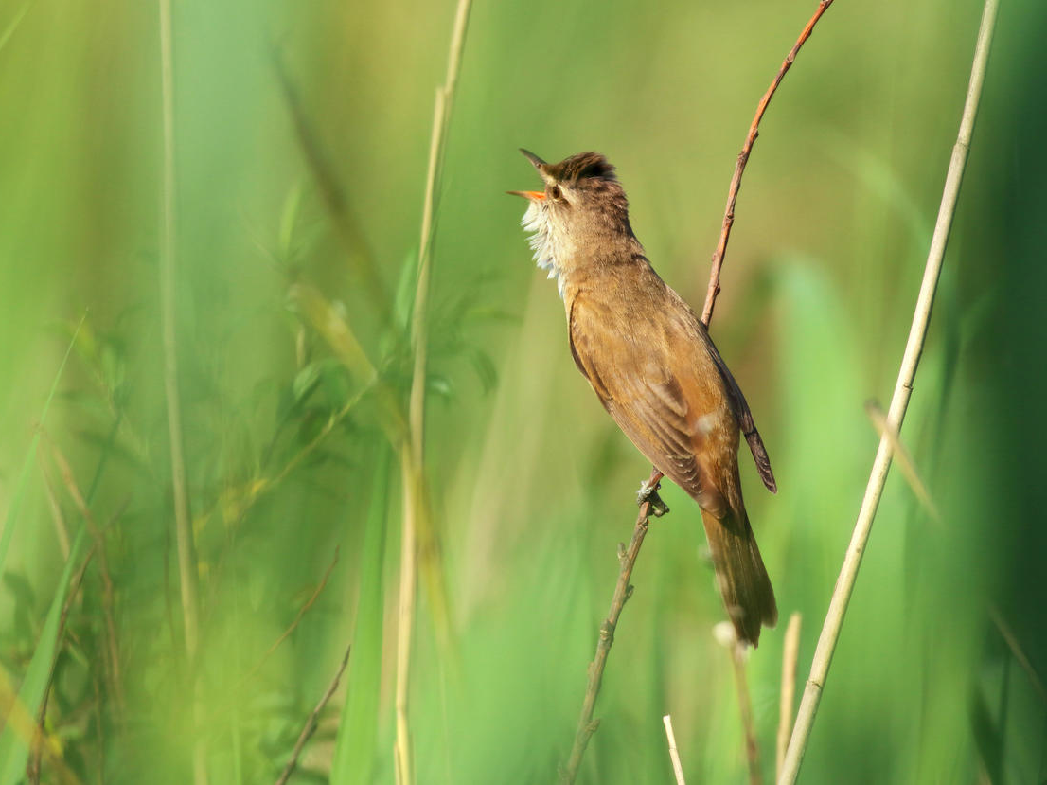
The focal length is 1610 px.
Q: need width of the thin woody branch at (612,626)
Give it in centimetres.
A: Maybe 0.4 cm.
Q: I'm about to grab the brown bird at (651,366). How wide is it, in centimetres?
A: The brown bird at (651,366): about 5.0 cm.
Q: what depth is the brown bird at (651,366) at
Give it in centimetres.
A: Roughly 64.5 cm from the viewpoint.
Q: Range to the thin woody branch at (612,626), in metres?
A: Its depth is about 0.481 m.
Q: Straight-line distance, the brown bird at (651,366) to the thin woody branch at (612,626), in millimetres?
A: 185 mm
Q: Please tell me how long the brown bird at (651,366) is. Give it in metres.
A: Roughly 0.213 m.
